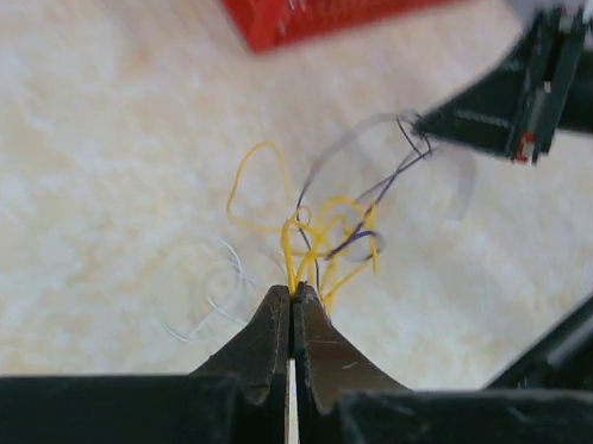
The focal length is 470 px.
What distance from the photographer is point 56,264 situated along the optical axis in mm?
372

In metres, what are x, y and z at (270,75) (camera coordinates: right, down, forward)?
(-0.028, -0.159, 0.509)

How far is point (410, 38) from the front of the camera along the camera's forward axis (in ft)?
1.962

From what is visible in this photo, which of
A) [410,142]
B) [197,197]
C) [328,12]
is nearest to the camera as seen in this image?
[197,197]

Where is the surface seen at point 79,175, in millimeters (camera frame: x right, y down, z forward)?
(-191, -41, 405)

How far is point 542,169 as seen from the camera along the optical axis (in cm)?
58.3

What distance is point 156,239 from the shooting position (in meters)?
0.405

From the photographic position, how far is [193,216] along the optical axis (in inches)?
16.65

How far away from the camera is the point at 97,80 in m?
0.445

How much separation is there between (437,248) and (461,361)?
0.116m

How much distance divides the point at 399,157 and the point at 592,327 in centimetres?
28.4

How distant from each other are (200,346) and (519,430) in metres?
0.374

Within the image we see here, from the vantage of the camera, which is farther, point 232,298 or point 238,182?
point 238,182

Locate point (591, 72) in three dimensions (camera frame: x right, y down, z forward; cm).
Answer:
(18.4, -9.4, 29.3)

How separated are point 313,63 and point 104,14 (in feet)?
0.740

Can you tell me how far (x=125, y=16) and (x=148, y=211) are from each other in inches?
8.63

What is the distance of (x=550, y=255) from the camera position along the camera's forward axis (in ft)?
1.753

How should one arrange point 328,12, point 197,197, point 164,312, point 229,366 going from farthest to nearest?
point 328,12 → point 197,197 → point 164,312 → point 229,366

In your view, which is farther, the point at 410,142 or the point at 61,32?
the point at 410,142

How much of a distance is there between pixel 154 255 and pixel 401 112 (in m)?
0.326

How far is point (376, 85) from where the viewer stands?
55.0 cm

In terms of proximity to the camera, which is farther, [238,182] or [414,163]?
[414,163]

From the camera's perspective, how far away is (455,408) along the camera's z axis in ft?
0.106
